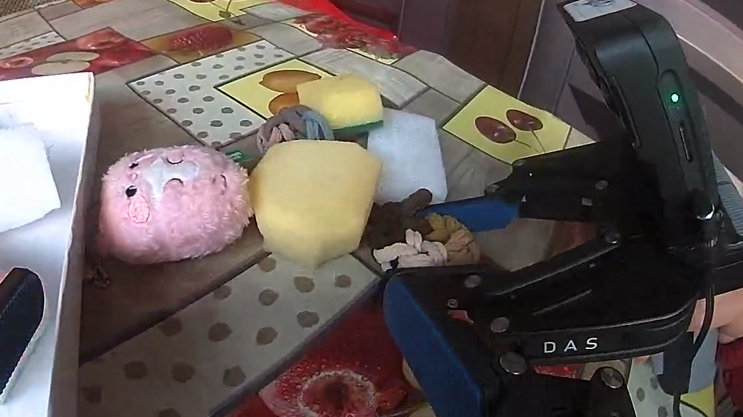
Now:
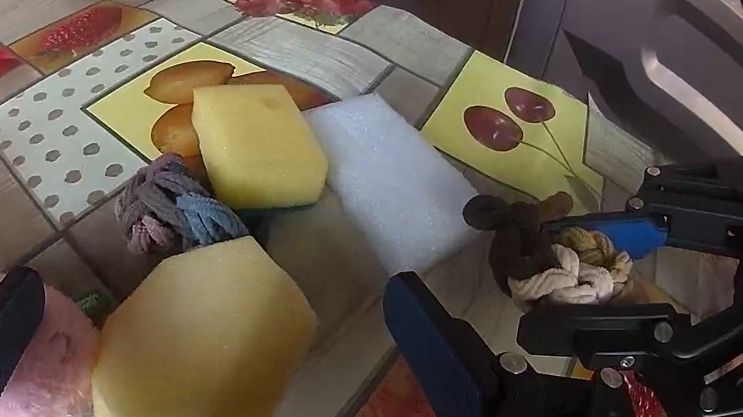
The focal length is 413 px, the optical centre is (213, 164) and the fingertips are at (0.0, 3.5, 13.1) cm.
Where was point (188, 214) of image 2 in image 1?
[307, 122]
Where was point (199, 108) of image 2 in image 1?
[302, 93]
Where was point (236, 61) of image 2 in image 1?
[321, 73]
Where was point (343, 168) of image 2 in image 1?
[380, 134]
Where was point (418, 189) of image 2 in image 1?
[432, 151]
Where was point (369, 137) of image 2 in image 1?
[402, 122]
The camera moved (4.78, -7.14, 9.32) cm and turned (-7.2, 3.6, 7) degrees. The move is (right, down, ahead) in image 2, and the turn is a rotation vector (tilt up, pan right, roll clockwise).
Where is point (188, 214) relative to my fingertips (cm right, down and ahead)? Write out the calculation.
Same point in image 1: (307, 122)
Lens distortion: small
Corrected for the turn = (307, 122) rotated by (7.2, -3.6, -7) degrees = (273, 60)
Parallax in y = 60 − 214 = -154 px
Pixels from centre = 60 − 164 = -104 px
Depth = (focal length × move down − pixels from centre × move ahead) ÷ parallax = (413 × (-7.14) − (-104) × 9.32) ÷ (-154) = (-2948.82 − (-969.28)) ÷ (-154) = -1979.54 ÷ (-154) = 12.9 cm
Right of the camera = (x − centre x) × depth ÷ focal length = (188 − 213) × 12.9 ÷ 413 = -0.8 cm
Down from the camera = (y − centre y) × depth ÷ focal length = (214 − 164) × 12.9 ÷ 413 = 1.6 cm
Offset = (right, down, depth) − fingertips = (-0.8, 1.6, 12.9) − (0.0, 3.5, 13.1) = (-0.8, -1.9, -0.2) cm
Would the fingertips close on that exact spot? no
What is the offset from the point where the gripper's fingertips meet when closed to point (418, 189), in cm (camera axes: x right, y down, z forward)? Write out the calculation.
Same point in image 1: (432, 151)
Lens distortion: too large to triangulate
Depth by eye ≈ 15.3 cm
Right of the camera ≈ 8.4 cm
Down from the camera ≈ 1.0 cm
Offset = (right, down, depth) − fingertips = (8.4, 1.0, 15.3) − (0.0, 3.5, 13.1) = (8.4, -2.5, 2.2) cm
Would the fingertips close on that exact spot? no
